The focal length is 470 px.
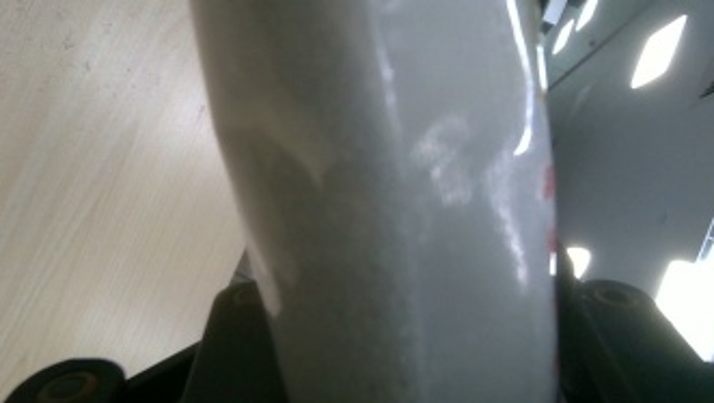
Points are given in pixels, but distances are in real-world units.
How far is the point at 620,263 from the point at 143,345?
2.886 metres

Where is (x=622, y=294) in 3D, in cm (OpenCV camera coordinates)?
(4.4, 1.5, 7.8)

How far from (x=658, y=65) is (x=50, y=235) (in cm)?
320.6

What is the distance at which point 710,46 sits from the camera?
2415 millimetres

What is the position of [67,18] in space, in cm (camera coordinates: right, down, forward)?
(-11.8, -7.5, 18.9)

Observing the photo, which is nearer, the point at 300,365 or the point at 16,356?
the point at 300,365

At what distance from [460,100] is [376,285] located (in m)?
0.025

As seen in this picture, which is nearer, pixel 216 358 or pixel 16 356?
pixel 216 358

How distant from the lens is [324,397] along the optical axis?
6.1 cm

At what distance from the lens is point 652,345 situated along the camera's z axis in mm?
66

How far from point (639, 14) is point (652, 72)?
1.356 feet

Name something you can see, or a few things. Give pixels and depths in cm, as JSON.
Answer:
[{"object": "bag", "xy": [389, 190], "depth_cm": 5.5}]

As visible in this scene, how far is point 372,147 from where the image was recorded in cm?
5.3

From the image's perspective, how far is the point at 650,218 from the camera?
2.557m

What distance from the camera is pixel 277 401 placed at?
2.40 inches

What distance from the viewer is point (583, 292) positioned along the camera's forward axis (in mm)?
77

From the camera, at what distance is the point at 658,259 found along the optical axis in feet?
8.101

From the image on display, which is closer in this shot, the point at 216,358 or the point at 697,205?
the point at 216,358
